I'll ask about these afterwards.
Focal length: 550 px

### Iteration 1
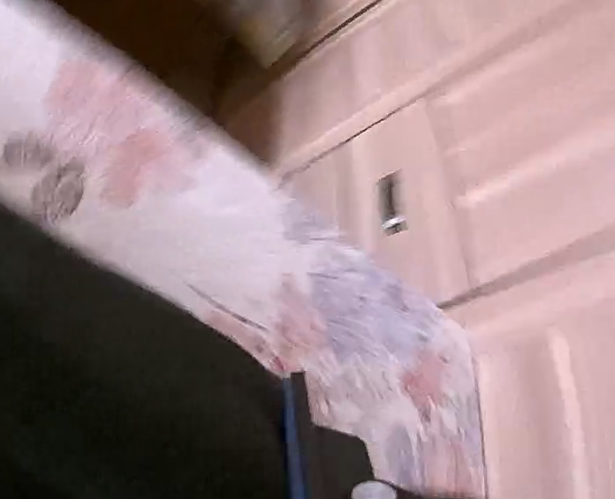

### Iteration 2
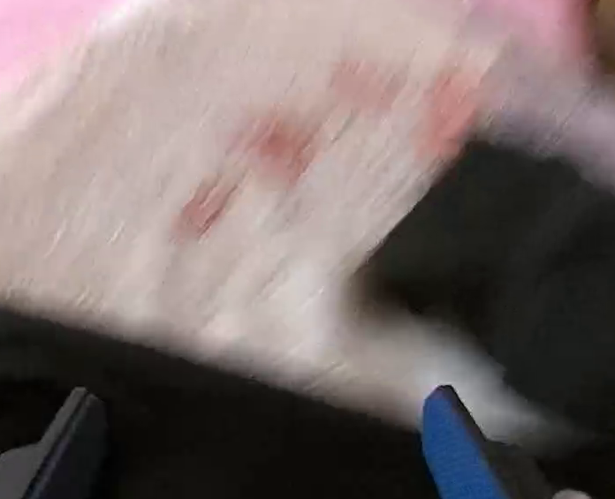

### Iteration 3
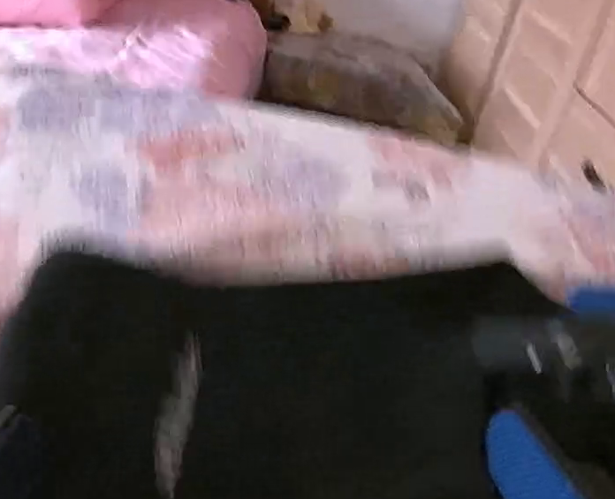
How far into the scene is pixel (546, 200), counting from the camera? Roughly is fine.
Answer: about 534mm
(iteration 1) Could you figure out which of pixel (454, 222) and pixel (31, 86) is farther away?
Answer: pixel (454, 222)
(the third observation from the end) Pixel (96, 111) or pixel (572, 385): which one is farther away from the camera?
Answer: pixel (572, 385)
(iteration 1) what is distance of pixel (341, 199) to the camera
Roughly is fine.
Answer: about 941mm
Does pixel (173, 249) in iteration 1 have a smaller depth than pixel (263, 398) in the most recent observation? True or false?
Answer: false
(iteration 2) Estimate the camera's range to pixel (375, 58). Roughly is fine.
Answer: about 322mm
